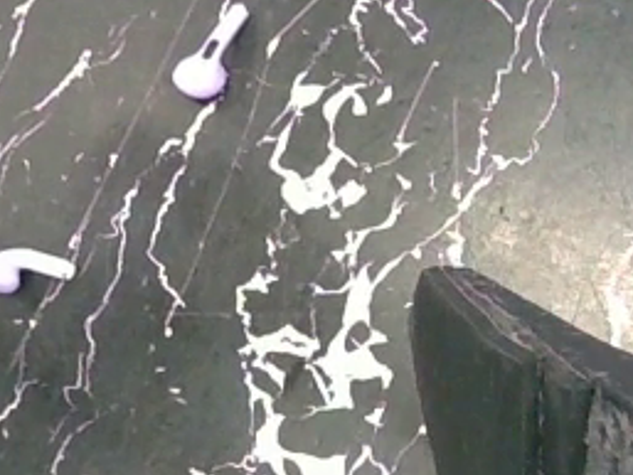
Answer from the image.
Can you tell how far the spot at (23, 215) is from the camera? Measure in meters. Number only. 0.315
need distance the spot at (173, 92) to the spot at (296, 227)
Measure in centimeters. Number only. 6.1
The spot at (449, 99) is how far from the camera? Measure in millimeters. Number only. 286
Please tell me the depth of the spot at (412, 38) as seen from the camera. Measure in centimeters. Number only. 29.1
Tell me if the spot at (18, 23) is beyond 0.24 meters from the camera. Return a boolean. True
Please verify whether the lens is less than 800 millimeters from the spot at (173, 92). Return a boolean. True
